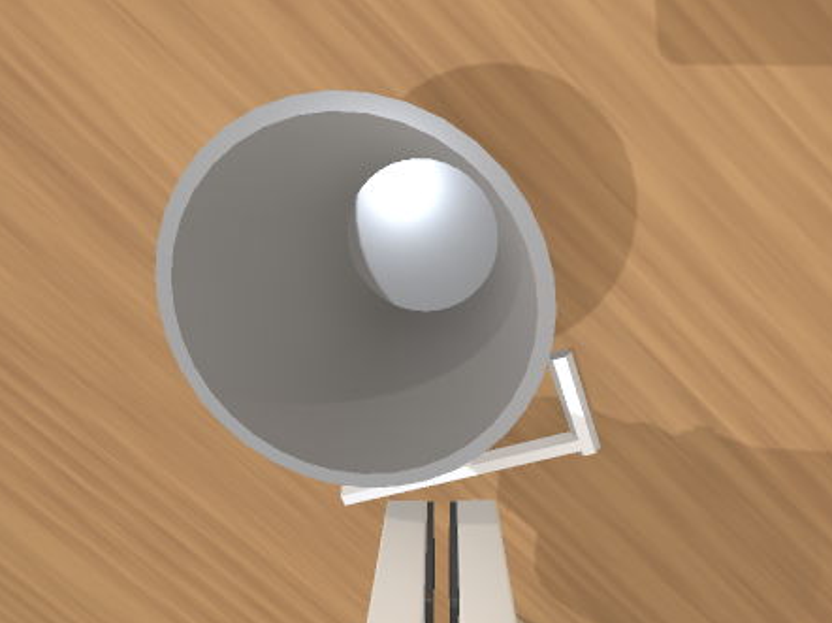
Operator: Looking at the image, how far left or right of the fingertips is the spot at <238, 164>?
Robot: Left 0.04 metres.
Operator: Along the direction of approach, how far does the spot at <17, 38> lie ahead of the tips?
Robot: 0.09 metres.
Operator: If I wanted my jaws lined up with the spot at <17, 38>, how far would I slide sideways?
Robot: Left 0.12 metres.
Operator: What does the arm have to do, in the gripper's frame, to bring its fingertips to the cup?
Robot: Left 0.02 metres, up 0.04 metres and forward 0.06 metres.
Operator: Estimate depth: the hex key.
Robot: 0.19 metres.
Operator: Do the fingers need to come up or go down in the wrist cam's view to aim at the spot at <17, 38>?
Robot: Up.
Operator: If I want the jaws centered on the spot at <238, 164> vertically in the wrist view, how far up or down do I go?
Robot: Up 0.08 metres.
